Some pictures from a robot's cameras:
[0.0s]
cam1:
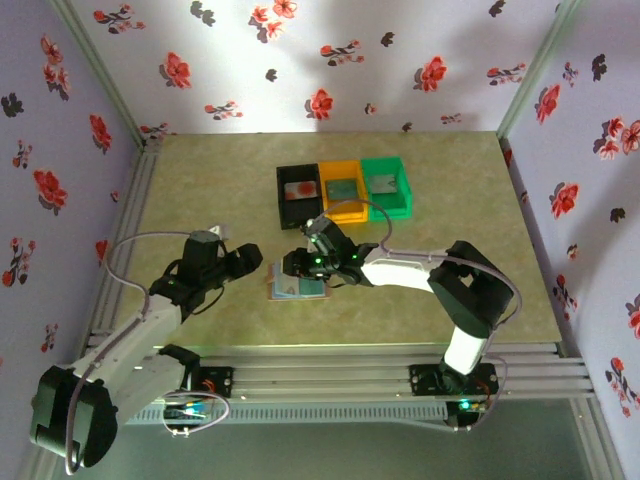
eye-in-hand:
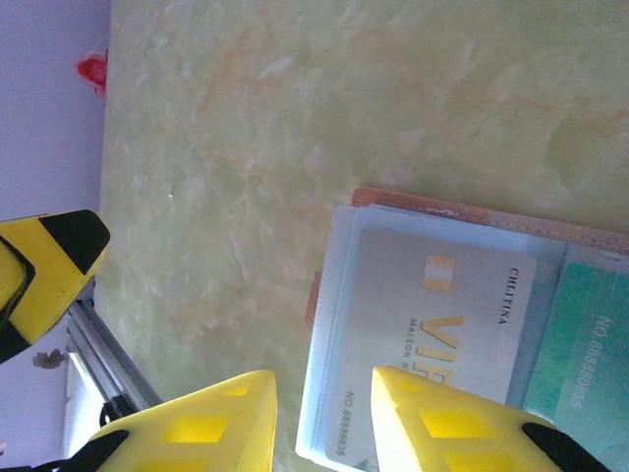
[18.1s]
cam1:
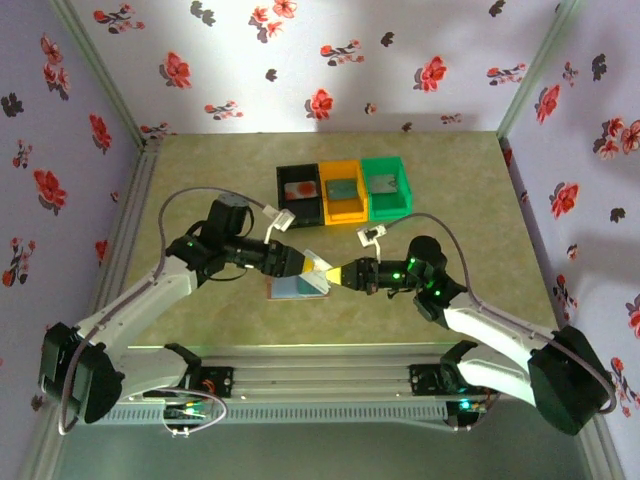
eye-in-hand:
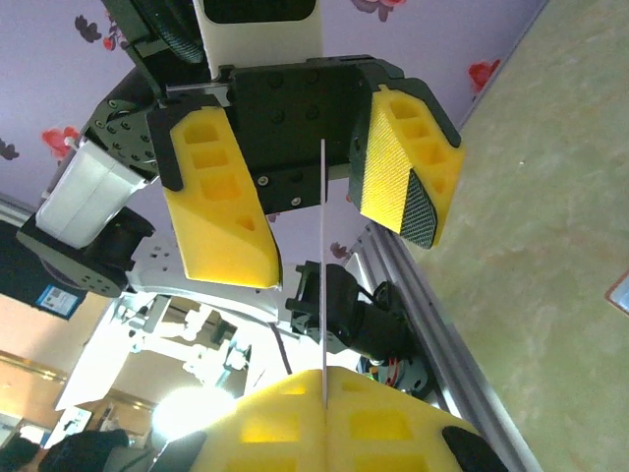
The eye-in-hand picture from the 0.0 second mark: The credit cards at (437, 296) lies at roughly 13 cm from the camera.
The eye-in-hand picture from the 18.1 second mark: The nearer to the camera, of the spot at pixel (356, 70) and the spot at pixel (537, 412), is the spot at pixel (356, 70).
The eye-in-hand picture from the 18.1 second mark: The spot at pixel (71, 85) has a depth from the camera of 64 cm.
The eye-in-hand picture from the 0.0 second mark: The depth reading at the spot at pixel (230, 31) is 24 cm.
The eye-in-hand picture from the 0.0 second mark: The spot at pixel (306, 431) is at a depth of 15 cm.
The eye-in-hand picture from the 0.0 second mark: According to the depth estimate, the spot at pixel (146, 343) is 35 cm from the camera.
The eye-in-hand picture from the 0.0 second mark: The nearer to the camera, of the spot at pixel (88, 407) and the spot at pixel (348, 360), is the spot at pixel (348, 360).
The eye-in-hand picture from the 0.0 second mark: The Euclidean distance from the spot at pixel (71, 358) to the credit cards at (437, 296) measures 60 cm.
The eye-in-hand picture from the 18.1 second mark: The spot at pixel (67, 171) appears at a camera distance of 31 cm.
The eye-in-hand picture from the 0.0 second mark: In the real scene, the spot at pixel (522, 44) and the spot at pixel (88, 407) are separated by 60 cm, point to point.
